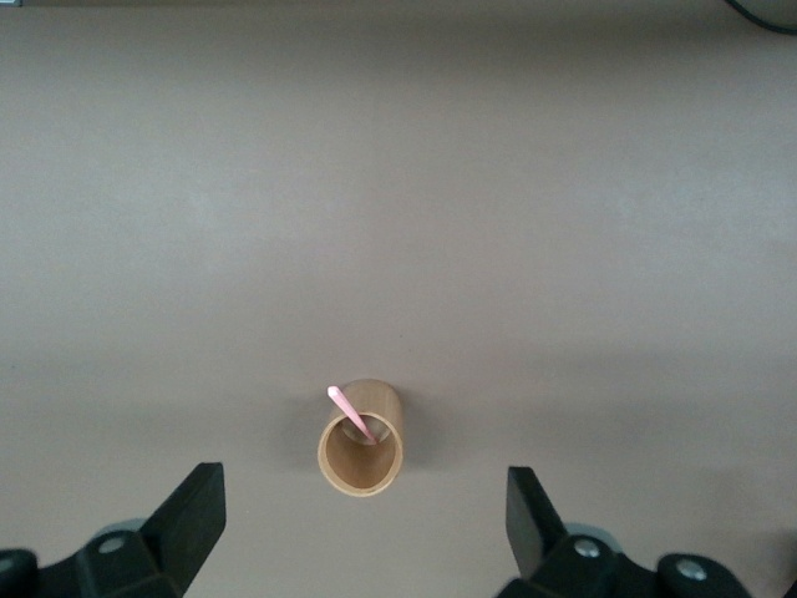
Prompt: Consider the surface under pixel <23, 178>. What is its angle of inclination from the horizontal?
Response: Approx. 0 degrees

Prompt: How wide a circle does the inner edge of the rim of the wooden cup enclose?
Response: Approx. 73 millimeters

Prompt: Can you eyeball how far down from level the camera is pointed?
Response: Approx. 85 degrees

